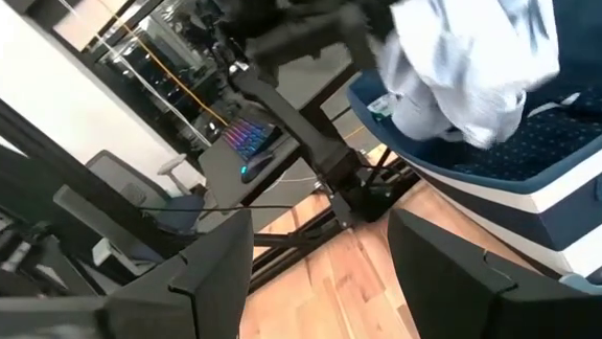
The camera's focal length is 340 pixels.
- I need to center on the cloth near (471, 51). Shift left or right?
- right
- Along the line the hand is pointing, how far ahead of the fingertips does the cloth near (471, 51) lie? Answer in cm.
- around 21.0 cm
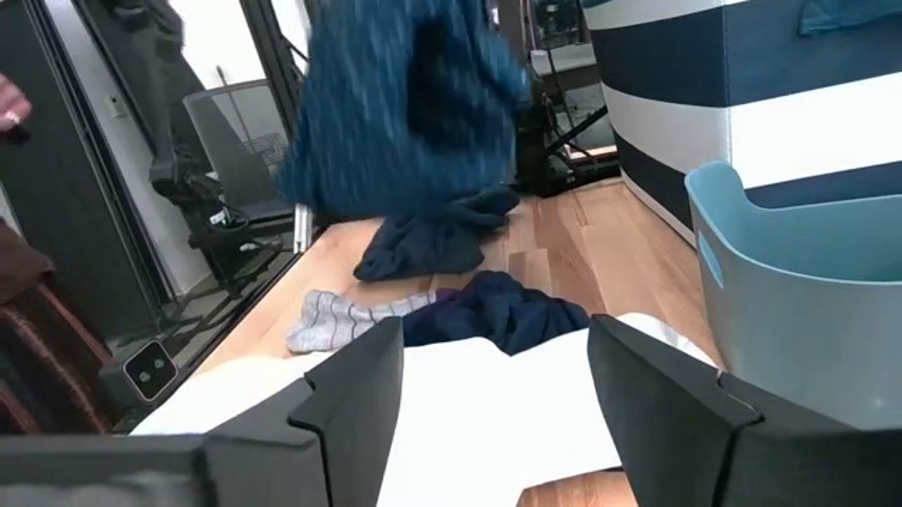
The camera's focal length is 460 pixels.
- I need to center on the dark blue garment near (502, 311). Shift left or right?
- right
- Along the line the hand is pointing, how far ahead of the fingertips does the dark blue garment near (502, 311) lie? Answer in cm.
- around 19.8 cm
